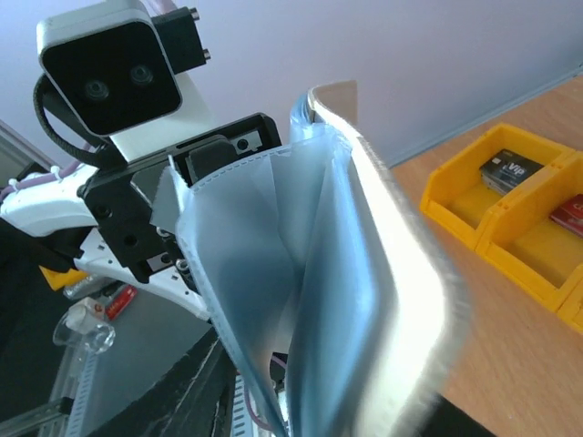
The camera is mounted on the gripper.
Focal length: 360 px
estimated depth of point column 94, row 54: 13.2 cm
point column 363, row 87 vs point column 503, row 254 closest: point column 503, row 254
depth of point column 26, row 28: 52.0 cm
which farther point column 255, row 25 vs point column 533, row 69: point column 533, row 69
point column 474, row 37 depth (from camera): 63.5 cm
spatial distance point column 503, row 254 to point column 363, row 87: 37.9 cm
